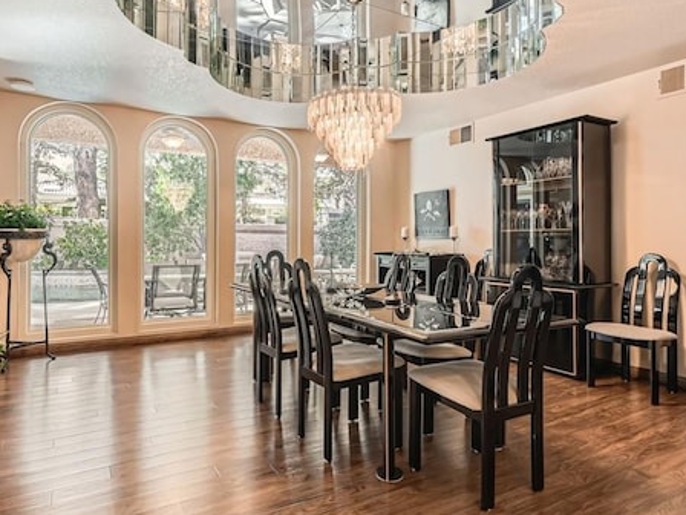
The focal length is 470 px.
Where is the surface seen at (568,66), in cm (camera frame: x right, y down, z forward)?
(192, -164, 405)

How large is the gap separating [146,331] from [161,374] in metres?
1.48

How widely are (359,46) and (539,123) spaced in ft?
6.90

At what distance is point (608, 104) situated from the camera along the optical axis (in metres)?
4.50

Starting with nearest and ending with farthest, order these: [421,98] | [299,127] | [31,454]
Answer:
[31,454]
[421,98]
[299,127]

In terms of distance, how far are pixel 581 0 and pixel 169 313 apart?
17.0 feet

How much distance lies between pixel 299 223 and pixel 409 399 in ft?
13.8

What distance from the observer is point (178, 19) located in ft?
11.7

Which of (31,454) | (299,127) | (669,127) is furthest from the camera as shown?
(299,127)

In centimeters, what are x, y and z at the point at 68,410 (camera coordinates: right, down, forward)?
(-202, 111, 339)

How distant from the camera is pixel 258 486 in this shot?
243cm

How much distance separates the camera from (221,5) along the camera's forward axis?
186 inches

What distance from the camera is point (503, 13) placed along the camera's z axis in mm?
4165

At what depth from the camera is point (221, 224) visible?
598cm

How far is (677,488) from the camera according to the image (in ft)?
8.25

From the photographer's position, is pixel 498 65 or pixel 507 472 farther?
pixel 498 65

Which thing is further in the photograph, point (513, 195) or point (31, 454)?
point (513, 195)

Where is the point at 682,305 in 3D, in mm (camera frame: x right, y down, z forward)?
(2793, 386, 4077)

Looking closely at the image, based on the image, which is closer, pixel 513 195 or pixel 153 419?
pixel 153 419

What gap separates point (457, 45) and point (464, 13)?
86 centimetres

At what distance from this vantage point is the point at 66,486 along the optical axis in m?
2.38

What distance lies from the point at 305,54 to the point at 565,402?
4.08 meters

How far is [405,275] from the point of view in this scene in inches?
167
